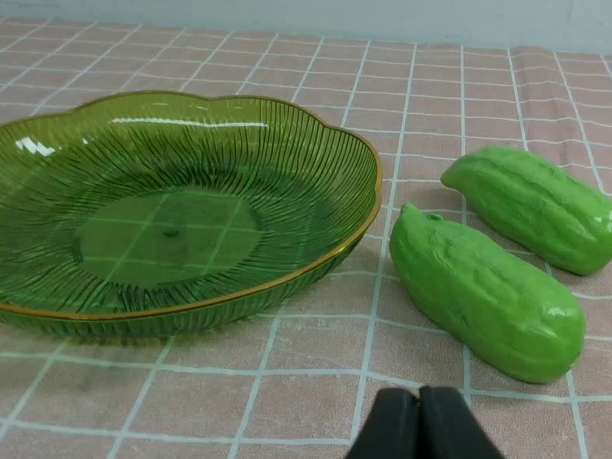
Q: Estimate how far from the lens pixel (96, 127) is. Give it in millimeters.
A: Roughly 470 mm.
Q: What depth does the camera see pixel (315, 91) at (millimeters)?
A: 592 mm or so.
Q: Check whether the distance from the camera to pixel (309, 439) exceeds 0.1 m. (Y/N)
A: Y.
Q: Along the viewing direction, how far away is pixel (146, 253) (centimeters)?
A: It's roughly 40.5 cm from the lens.
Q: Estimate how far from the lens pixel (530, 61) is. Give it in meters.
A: It's 0.650 m away.
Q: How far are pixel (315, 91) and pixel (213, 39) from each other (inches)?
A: Just about 6.0 in.
